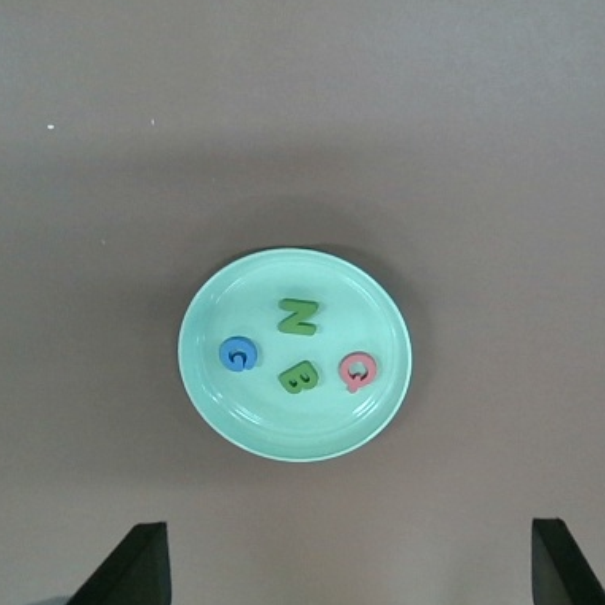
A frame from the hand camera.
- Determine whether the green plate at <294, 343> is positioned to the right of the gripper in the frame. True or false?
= false
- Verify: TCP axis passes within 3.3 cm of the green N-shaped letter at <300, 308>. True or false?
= false
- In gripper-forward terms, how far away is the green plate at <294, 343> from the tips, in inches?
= 15.0
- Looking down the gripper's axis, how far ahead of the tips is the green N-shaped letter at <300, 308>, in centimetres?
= 37.0
